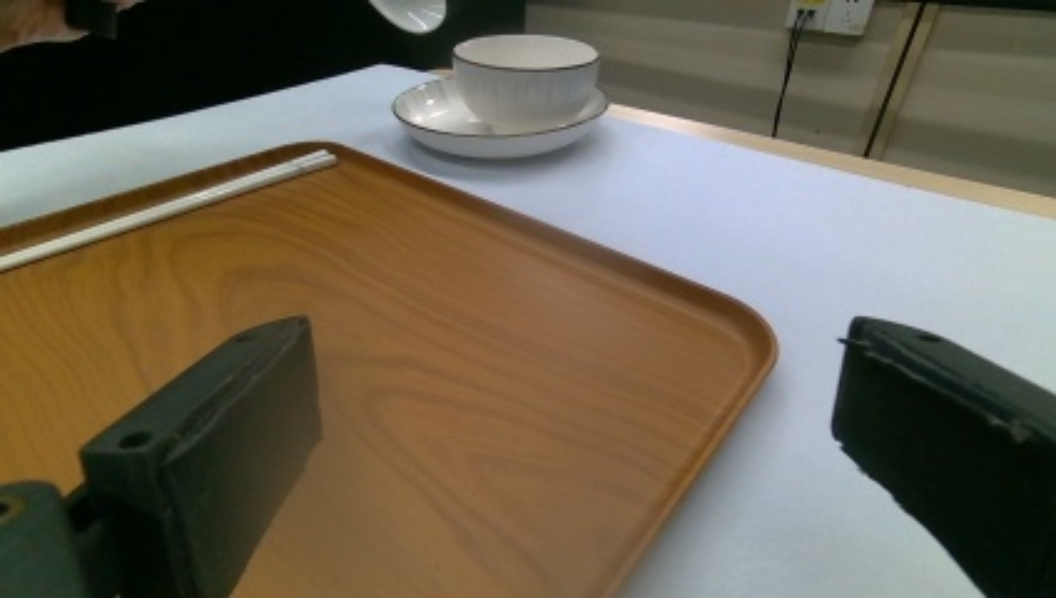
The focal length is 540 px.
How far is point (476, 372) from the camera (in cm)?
23.0
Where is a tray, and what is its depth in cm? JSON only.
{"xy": [541, 372], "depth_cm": 23.0}
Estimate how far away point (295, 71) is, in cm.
82.9
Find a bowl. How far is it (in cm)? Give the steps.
Location: (526, 75)
Opposite edges: (457, 82), (596, 82)
Size in the image = 596 − 457 = 139 px
Real size ≈ 10.8 cm
Depth = focal length × real size ÷ size in the image = 540 × 10.8 ÷ 139 = 42.0 cm
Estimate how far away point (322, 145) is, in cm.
41.7
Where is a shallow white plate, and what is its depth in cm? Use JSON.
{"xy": [429, 110], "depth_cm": 49.5}
